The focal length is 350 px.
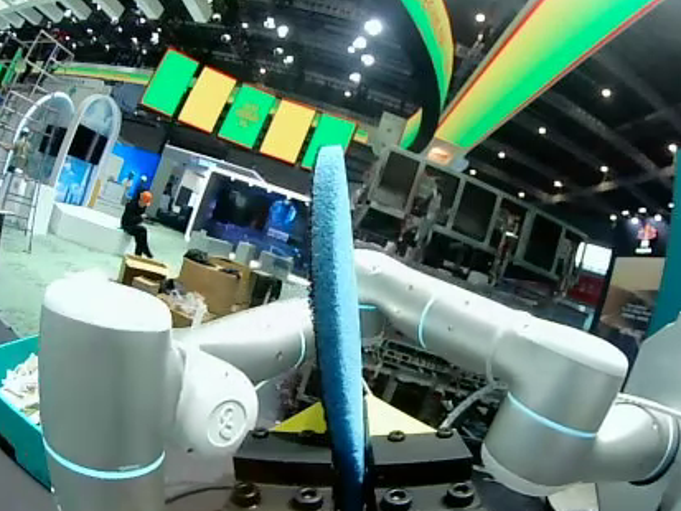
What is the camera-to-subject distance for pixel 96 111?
434.7 centimetres

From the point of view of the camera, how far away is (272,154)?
681.0 centimetres

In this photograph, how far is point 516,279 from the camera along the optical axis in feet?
8.54

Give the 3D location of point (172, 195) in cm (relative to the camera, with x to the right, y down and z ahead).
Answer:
(-338.2, -122.2, 637.4)

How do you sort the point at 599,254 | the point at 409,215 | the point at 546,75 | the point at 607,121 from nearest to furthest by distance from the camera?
the point at 409,215 → the point at 546,75 → the point at 607,121 → the point at 599,254

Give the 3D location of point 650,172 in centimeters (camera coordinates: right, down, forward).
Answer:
(602.2, -175.6, 469.3)

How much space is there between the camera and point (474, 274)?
2.47m

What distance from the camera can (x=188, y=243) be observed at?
5992 mm

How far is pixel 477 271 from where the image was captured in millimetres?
2497

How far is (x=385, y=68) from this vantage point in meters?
5.74

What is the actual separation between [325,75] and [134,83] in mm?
4259

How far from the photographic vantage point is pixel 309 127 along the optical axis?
6.87 meters

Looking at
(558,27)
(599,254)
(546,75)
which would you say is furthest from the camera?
(599,254)

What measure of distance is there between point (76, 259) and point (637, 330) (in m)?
9.35

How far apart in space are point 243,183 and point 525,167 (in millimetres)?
5768

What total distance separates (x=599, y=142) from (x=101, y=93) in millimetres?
8947

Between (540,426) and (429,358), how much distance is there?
7.383ft

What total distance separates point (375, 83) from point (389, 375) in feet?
19.04

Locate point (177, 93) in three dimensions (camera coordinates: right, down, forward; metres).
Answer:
(-3.437, -3.377, 6.140)

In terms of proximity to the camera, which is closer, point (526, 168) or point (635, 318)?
point (635, 318)

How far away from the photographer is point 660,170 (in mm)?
4476

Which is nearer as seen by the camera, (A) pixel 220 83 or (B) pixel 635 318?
(B) pixel 635 318

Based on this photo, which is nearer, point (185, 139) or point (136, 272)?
point (136, 272)
